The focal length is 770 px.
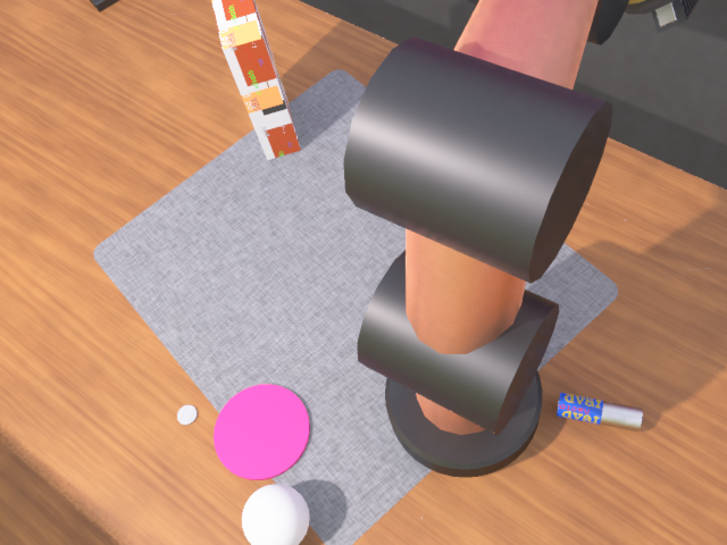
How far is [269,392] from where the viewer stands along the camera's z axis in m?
0.738

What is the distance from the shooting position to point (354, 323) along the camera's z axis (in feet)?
2.512

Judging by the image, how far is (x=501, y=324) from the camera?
1.676 ft

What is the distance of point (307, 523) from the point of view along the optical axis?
64.7cm

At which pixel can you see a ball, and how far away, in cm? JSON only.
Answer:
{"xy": [275, 516], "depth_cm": 62.9}

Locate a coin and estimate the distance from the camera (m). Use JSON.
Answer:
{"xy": [186, 414], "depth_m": 0.741}

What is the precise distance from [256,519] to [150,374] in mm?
212

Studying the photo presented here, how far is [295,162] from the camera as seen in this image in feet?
2.865

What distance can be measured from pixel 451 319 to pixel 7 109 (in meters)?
0.738

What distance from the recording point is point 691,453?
0.662 metres

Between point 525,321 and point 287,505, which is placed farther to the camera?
point 287,505

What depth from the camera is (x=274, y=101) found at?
0.805 meters

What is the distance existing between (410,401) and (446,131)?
342 millimetres

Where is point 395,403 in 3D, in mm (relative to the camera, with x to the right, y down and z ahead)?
(29, 116, 683)

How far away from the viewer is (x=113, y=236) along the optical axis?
2.817 ft

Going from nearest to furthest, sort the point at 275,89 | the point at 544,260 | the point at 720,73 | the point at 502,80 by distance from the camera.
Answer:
the point at 502,80 → the point at 544,260 → the point at 275,89 → the point at 720,73

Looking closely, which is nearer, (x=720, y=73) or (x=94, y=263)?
(x=94, y=263)

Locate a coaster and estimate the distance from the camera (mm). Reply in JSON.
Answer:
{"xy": [261, 432], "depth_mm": 720}

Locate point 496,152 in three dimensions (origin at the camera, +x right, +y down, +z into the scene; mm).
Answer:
(66, -59, 384)

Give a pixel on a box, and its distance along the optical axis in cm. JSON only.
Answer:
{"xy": [256, 75], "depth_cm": 76.8}

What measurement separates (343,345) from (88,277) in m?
0.297
